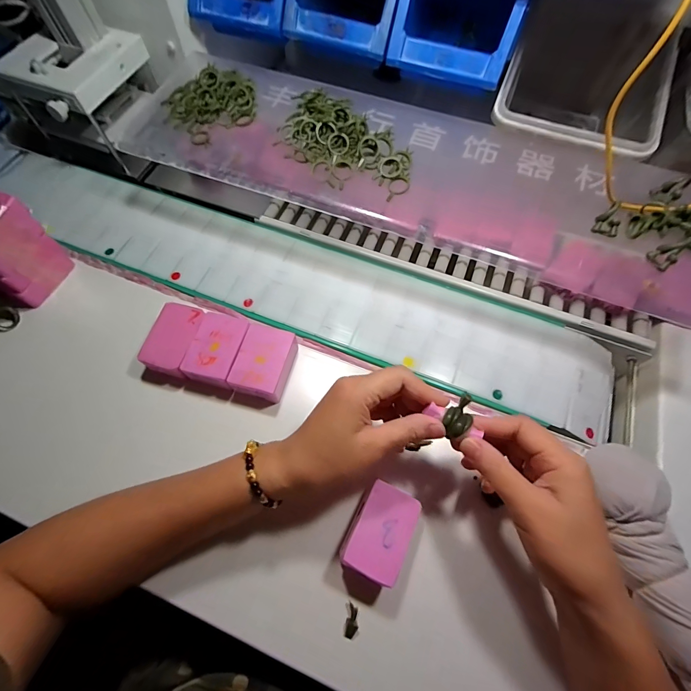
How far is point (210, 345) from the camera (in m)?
0.35
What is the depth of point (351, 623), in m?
0.28
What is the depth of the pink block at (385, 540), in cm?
29.9
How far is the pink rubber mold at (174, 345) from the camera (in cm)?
37.7
